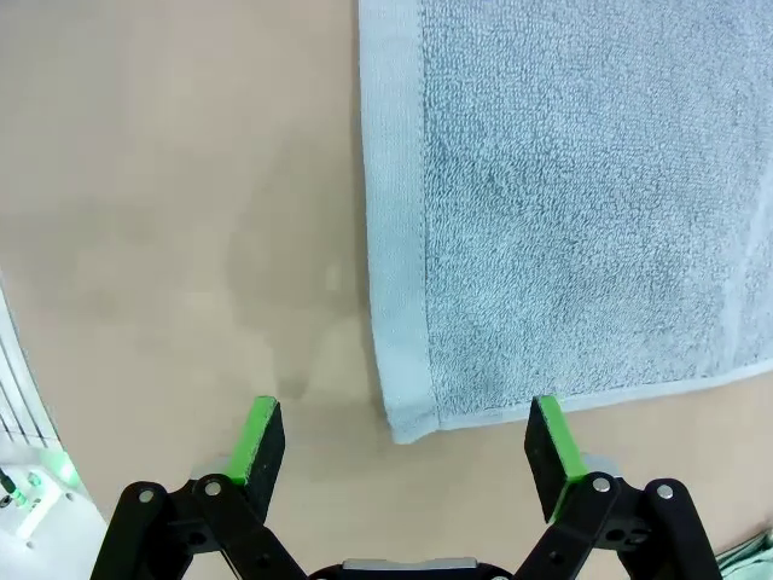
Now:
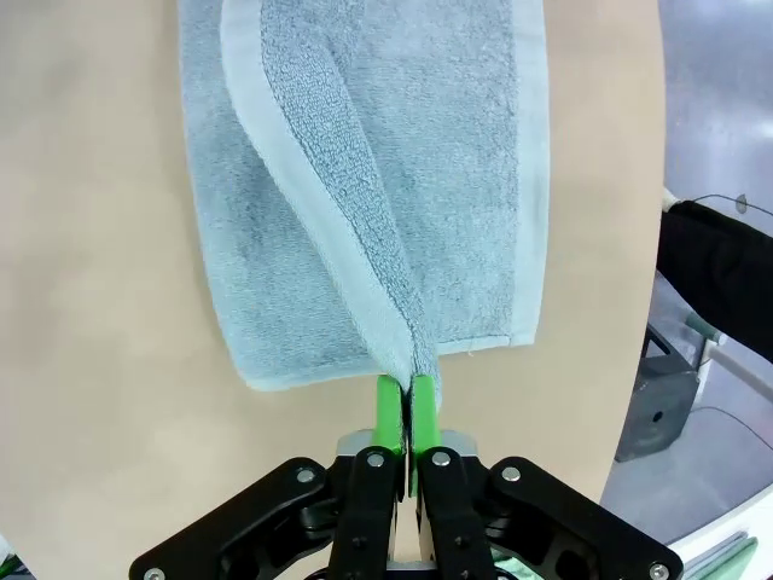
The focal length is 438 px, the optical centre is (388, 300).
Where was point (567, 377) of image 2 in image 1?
out of view
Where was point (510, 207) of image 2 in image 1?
out of view
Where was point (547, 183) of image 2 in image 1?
out of view
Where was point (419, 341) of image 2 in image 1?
moved
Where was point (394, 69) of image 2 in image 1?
out of view
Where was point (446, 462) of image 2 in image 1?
on the gripper
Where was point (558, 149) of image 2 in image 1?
out of view
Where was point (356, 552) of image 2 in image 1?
on the gripper
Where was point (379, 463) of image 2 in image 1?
on the gripper
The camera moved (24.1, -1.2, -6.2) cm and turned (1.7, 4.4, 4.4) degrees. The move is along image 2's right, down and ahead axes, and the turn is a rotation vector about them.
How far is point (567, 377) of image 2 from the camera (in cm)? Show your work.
Match in image 1: out of view, so can't triangulate
Depth ≈ 27.7 cm
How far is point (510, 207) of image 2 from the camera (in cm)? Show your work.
Match in image 1: out of view, so can't triangulate
Depth ≈ 22.8 cm
